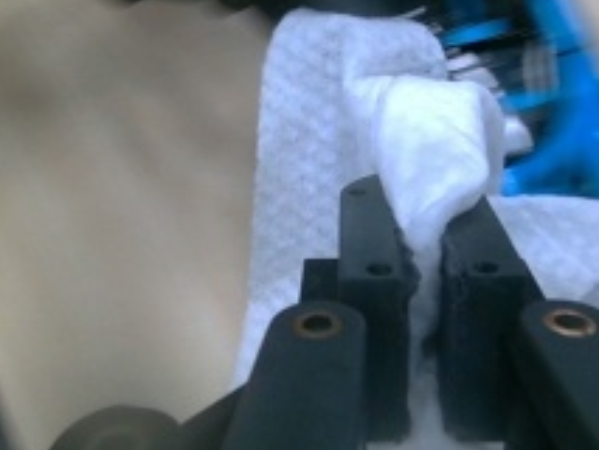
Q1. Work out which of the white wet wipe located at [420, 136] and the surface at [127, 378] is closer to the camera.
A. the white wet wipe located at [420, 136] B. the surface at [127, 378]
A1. A. the white wet wipe located at [420, 136]

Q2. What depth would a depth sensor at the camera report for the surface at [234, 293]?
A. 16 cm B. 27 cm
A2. A. 16 cm

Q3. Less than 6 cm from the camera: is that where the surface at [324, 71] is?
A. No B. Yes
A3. A. No

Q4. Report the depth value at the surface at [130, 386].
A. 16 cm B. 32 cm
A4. A. 16 cm

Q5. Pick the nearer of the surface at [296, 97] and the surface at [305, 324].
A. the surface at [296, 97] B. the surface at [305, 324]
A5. B. the surface at [305, 324]

